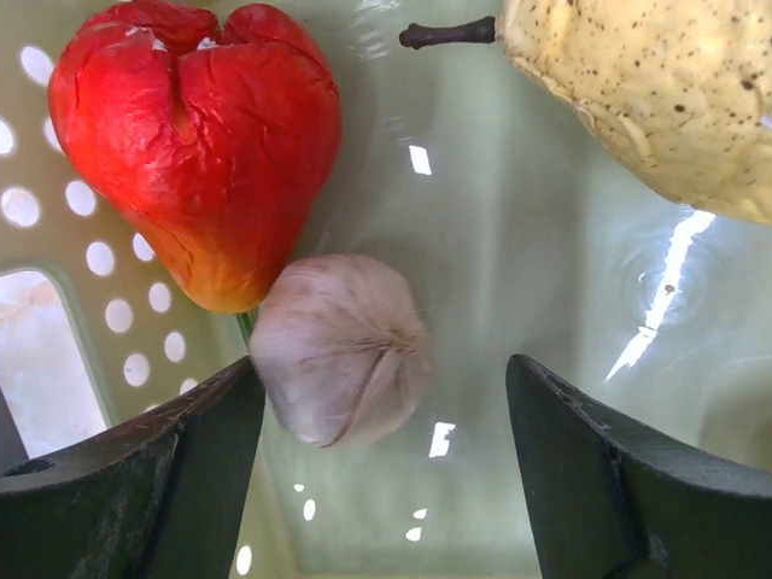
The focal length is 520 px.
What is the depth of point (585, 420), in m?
0.095
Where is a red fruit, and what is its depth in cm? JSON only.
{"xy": [198, 115], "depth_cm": 9.1}
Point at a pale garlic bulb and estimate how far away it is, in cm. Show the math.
Position in the image: (340, 344)
Edges: (304, 258), (376, 439)
Span in pixels = √((376 - 304)² + (439 - 258)²) = 195 px
Actual span ≈ 4.9 cm
Distance from the camera = focal length · actual span / span in pixels = 520 · 4.9 / 195 = 13.1 cm
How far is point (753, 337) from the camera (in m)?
0.140
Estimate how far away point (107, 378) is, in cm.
12.2
